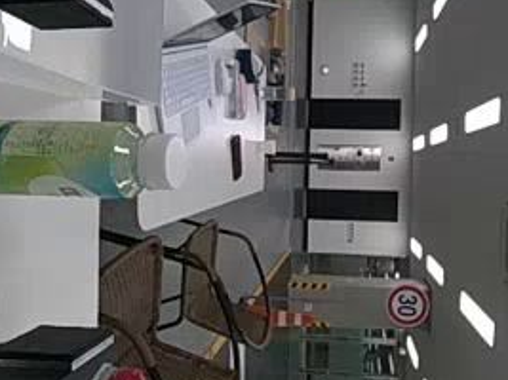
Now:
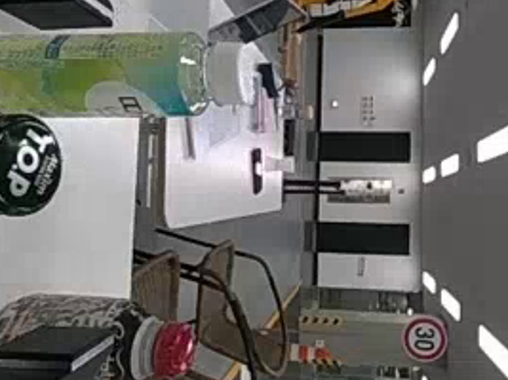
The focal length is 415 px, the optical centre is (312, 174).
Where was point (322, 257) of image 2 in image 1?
[312, 223]
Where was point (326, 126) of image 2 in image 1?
[316, 93]
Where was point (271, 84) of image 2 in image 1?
[249, 70]
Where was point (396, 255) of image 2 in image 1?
[385, 221]
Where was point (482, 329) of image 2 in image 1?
[463, 295]
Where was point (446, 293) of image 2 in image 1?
[431, 259]
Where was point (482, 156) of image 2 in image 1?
[469, 127]
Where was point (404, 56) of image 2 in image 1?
[395, 21]
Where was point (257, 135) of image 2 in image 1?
[236, 122]
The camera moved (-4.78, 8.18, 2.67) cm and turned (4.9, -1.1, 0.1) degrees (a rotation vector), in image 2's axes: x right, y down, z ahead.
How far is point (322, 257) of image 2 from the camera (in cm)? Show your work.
Same point in image 1: (312, 223)
Lens distortion: small
Without the rotation = (312, 223) rotated by (-4.9, 1.1, -0.1) degrees = (320, 259)
Shift in x = 320 - 322 = -2 px, too small to triangulate
Depth by eye ≈ 981.1 cm
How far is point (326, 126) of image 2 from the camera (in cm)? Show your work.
Same point in image 1: (316, 93)
Lens distortion: small
Without the rotation = (316, 93) rotated by (-4.9, 1.1, -0.1) degrees = (324, 129)
Shift in y = 129 - 126 = 3 px, too small to triangulate
Depth by eye ≈ 998.4 cm
